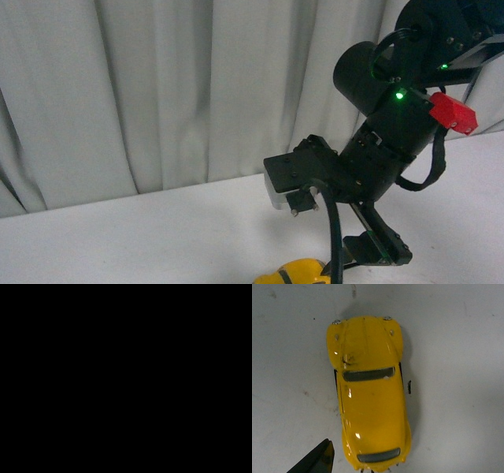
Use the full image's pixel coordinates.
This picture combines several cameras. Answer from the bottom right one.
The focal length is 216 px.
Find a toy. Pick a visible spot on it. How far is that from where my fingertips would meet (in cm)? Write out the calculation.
Where the fingertips would meet: at (410, 440), depth ≈ 10.0 cm
Toy: at (369, 392), depth ≈ 12.0 cm
Forward = object depth - fingertip depth = 12.0 - 10.0 = 2.0 cm
Right of the fingertips ≈ -2.1 cm
Down from the fingertips ≈ -2.2 cm
Straight-line distance = √(forward² + right² + down²) = √(2.0² + (-2.1)² + (-2.2)²) = 3.6 cm
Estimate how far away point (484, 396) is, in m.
0.18
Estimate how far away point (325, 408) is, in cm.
14.8
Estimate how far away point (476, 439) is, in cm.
17.7
